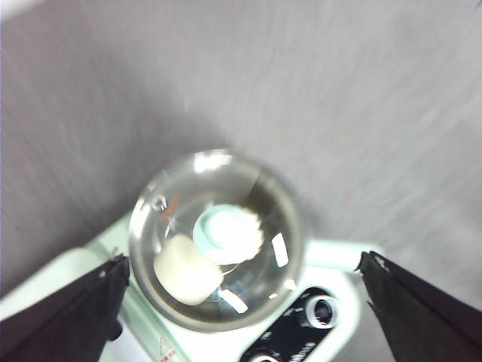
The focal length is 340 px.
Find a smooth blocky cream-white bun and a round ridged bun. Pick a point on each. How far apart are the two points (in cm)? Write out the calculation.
Smooth blocky cream-white bun: pixel (185, 269), depth ≈ 30.3 cm
Round ridged bun: pixel (230, 236), depth ≈ 25.7 cm
Gap across the image ≈ 5.5 cm
Depth gap = 30.3 − 25.7 = 4.6 cm
Total distance = √(gap across the image² + depth gap²) = √(5.5² + 4.6²) = 7.2 cm
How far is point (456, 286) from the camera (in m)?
0.460
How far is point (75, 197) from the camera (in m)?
0.431
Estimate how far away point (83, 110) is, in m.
0.467
